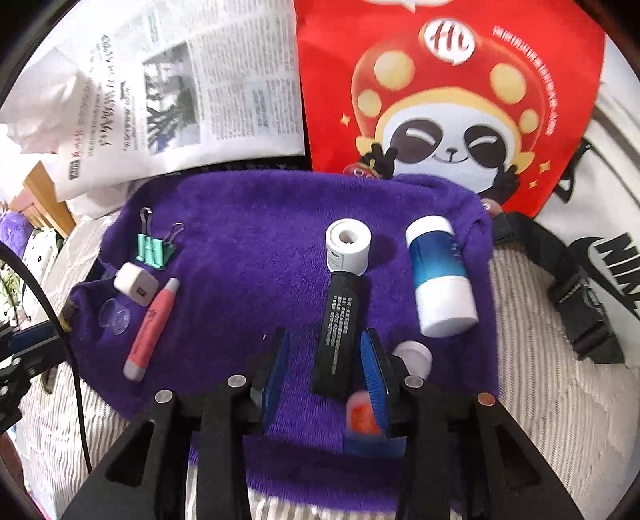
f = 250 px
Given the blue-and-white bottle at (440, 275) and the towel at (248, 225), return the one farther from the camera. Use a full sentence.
Of the blue-and-white bottle at (440, 275) and the towel at (248, 225), the one sitting further away is the towel.
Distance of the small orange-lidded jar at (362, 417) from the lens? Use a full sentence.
The small orange-lidded jar at (362, 417) appears at a camera distance of 10.8 cm.
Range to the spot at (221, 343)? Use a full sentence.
The depth of the spot at (221, 343) is 15.2 cm.
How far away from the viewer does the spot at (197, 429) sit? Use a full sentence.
The camera sees the spot at (197, 429) at a depth of 6.3 cm.
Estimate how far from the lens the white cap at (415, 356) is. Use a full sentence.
By my estimate, the white cap at (415, 356) is 11.8 cm from the camera.
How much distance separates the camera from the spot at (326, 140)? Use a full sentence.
The spot at (326, 140) is at a depth of 17.6 cm.
